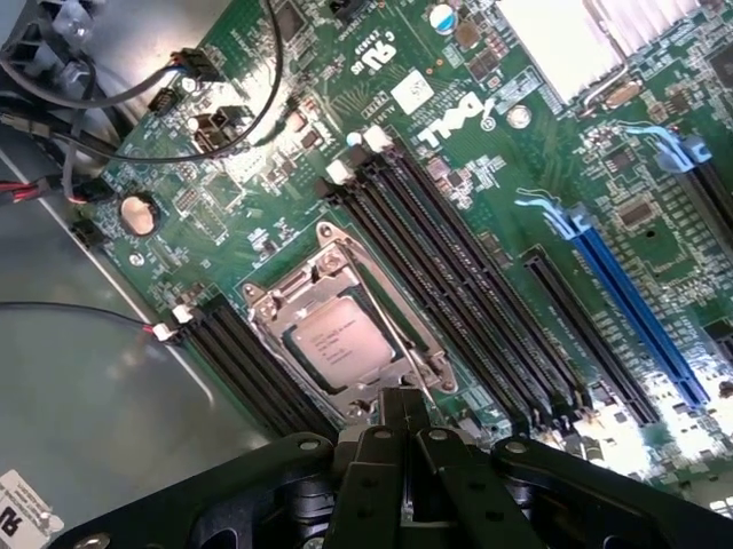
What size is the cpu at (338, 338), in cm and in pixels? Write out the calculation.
True size ~ 4.2 cm
Endpoints: (315, 310), (368, 375)
Apparent size = sqrt((368 - 315)**2 + (375 - 310)**2) = 84 px
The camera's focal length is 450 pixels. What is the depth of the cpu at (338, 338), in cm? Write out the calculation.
Distance = focal length * true size / apparent size = 450 * 4.2 / 84 = 22.5 cm
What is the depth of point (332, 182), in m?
0.19
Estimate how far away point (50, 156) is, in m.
0.25
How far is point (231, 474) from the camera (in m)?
0.09
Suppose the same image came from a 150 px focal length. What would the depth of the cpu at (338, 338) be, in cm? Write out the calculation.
Distance = focal length * true size / apparent size = 150 * 4.2 / 84 = 7.5 cm
